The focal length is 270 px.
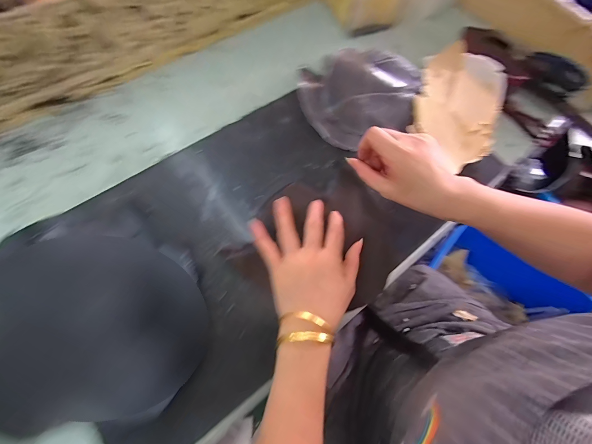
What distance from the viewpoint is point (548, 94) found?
464 mm

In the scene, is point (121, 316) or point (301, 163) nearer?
point (121, 316)

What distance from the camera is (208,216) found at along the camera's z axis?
0.34 metres

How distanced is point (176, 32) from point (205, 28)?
0.06m

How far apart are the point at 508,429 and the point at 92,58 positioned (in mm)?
624

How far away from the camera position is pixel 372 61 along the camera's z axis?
441 millimetres

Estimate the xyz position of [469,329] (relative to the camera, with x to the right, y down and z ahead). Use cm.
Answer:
(26.0, 16.1, 39.8)

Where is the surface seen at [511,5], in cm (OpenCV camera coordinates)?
(43.6, -43.8, 53.7)

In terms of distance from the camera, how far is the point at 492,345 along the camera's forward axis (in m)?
0.24

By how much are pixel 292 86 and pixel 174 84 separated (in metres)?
0.20

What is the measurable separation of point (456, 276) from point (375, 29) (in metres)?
0.68

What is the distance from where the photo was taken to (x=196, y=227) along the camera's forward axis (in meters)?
0.34

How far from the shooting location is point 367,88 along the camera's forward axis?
1.387ft

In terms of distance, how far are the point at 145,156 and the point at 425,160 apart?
1.223 ft

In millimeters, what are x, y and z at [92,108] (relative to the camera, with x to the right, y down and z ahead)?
(-317, -177, 415)

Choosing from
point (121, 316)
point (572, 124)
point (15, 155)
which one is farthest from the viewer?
point (572, 124)

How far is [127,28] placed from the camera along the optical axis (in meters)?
0.40

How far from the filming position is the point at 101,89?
17.00 inches

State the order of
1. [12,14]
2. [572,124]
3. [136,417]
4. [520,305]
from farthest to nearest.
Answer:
[520,305]
[572,124]
[12,14]
[136,417]

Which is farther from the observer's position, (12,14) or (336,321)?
(12,14)

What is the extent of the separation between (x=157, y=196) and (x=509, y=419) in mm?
386

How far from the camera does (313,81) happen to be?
417 millimetres

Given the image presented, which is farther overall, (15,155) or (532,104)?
(532,104)
